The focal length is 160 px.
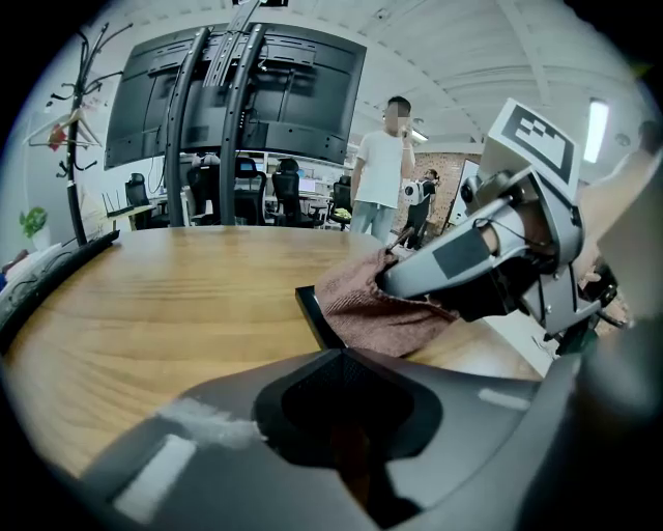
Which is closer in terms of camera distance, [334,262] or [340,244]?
[334,262]

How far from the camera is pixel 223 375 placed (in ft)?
0.28

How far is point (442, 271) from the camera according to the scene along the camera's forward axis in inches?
3.20

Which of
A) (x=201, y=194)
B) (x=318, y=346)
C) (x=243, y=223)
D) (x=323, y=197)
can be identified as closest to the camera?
(x=318, y=346)

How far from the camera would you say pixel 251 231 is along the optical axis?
36.7cm

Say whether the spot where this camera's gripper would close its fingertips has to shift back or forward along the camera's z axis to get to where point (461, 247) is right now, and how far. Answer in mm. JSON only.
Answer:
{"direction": "back", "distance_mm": 38}

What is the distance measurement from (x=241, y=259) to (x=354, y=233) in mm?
366

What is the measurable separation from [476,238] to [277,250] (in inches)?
11.46

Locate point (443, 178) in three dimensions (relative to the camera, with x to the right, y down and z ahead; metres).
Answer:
(2.346, -1.922, 2.651)

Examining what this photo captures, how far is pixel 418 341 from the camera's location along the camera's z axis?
0.317 feet

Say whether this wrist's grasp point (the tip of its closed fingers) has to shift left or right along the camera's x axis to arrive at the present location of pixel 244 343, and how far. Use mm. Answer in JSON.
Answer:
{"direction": "left", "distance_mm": 83}

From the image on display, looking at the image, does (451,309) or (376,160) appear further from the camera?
(376,160)

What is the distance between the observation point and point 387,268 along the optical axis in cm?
10.4

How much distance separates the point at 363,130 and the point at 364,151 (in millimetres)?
2770

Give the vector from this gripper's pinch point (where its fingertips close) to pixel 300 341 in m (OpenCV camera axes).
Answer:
(-0.037, 0.011, 0.018)

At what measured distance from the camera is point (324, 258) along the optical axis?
291mm

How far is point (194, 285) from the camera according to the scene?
0.16 meters

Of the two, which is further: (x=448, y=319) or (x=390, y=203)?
(x=390, y=203)

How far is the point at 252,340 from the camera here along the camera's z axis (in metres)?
0.12

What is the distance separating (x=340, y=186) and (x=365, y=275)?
2.82 meters

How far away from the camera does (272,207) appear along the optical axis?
2763 millimetres

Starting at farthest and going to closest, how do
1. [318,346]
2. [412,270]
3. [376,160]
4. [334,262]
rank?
[376,160] > [334,262] > [318,346] > [412,270]

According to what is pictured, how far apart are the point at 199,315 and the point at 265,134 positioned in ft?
2.10

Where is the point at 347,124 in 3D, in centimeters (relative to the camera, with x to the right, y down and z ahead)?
(5.9, -62.6, 53.4)

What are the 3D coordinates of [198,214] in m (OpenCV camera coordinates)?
(-1.582, -0.638, 1.424)

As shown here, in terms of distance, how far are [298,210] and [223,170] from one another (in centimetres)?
136.8

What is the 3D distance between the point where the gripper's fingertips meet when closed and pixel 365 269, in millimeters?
55
